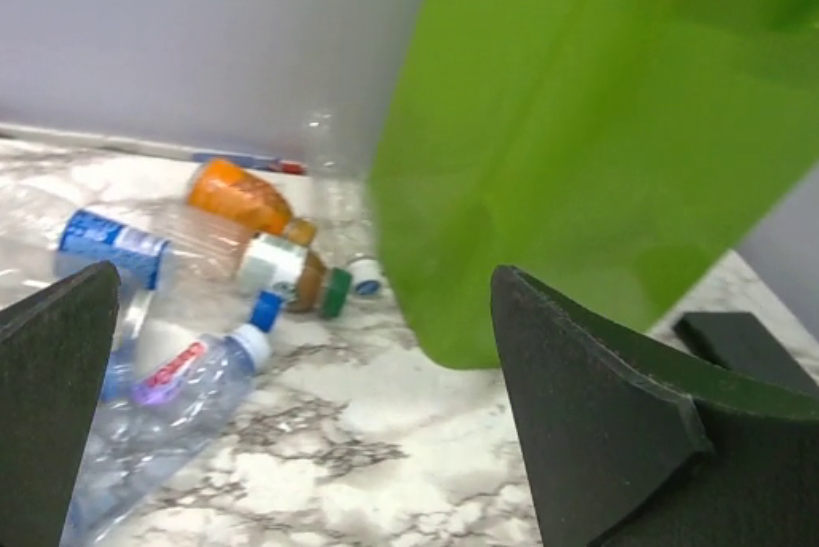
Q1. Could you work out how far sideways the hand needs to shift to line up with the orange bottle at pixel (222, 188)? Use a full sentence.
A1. The lateral shift required before the jaws line up with the orange bottle at pixel (222, 188) is 0.088 metres left.

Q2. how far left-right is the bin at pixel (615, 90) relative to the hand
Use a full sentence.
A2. Measured left/right from the fingertips, the bin sits 0.170 metres right.

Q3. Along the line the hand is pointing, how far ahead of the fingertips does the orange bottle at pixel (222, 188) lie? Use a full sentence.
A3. Along the tool axis, the orange bottle at pixel (222, 188) sits beyond the tool tip by 0.274 metres.

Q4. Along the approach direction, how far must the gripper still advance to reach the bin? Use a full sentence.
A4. Projected onto the approach axis, the distance from the fingertips to the bin comes to 0.196 metres.

